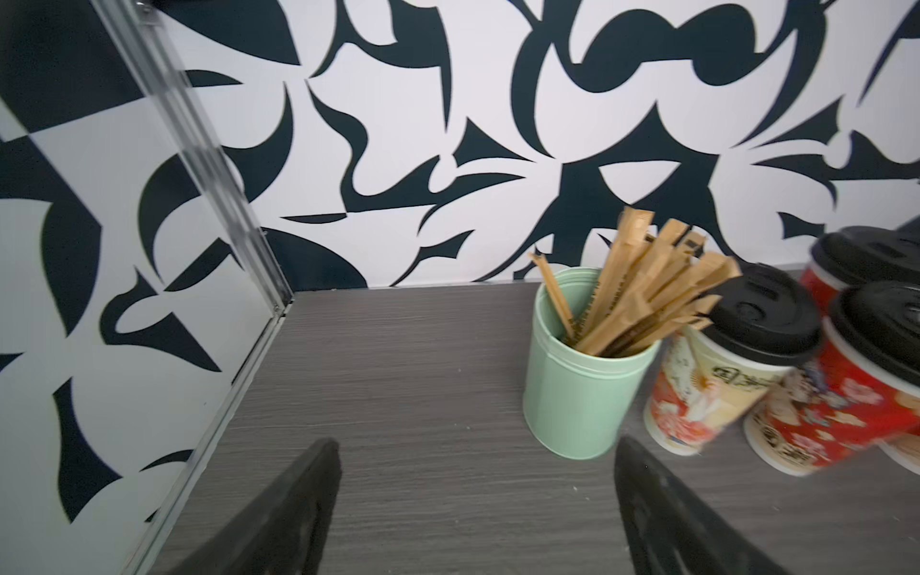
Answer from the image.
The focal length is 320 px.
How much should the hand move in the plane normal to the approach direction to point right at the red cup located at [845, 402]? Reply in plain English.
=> It's 11.3 inches to the right and 4.1 inches down.
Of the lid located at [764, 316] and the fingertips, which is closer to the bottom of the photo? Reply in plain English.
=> The fingertips are closer to the bottom edge than the lid located at [764, 316].
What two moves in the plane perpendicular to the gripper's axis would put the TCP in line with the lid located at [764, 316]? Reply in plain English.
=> To line the gripper up with the lid located at [764, 316] in its own frame, it should move 7.9 inches to the right and 1.3 inches down.
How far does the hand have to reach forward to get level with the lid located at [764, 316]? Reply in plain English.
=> 4.8 inches along the approach axis.
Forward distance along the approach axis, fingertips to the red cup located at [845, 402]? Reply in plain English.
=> 4.6 inches more.
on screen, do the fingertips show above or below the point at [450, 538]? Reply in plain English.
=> The fingertips appear above the point at [450, 538] in the picture.
